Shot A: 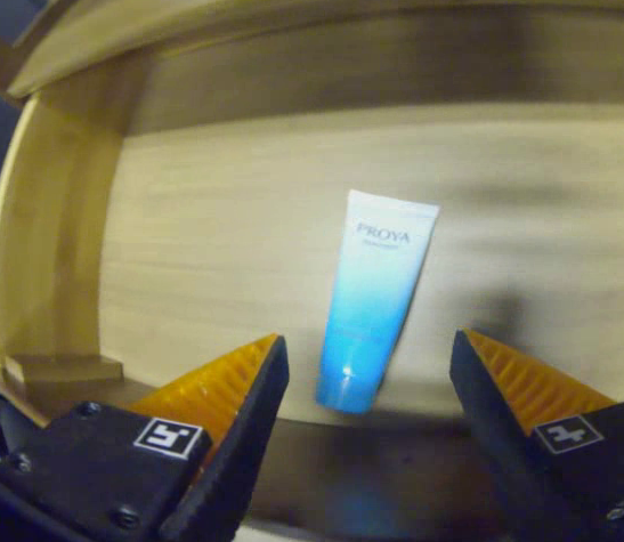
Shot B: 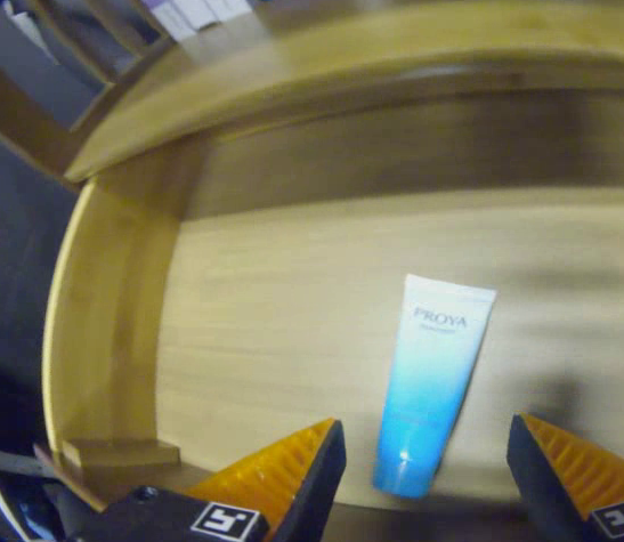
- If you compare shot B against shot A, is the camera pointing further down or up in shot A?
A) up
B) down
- B)
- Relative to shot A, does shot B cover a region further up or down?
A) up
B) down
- A)
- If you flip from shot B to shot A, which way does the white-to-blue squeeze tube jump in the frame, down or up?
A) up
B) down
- A)
